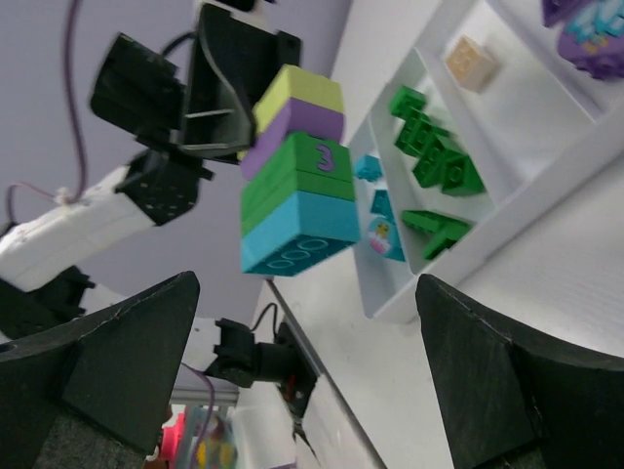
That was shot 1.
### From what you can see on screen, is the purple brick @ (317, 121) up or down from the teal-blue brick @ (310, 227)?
Up

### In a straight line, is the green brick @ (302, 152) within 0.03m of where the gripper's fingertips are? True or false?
False

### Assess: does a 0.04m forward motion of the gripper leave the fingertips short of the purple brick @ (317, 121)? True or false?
True

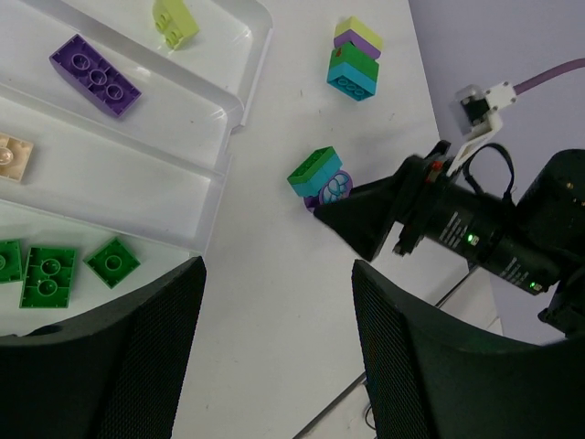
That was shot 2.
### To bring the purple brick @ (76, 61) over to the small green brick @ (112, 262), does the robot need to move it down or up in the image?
Down

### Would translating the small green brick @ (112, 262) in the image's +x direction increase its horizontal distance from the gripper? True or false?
False

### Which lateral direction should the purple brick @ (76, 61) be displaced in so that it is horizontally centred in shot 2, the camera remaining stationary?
Right

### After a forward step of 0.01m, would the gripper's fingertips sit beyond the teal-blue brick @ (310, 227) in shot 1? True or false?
False

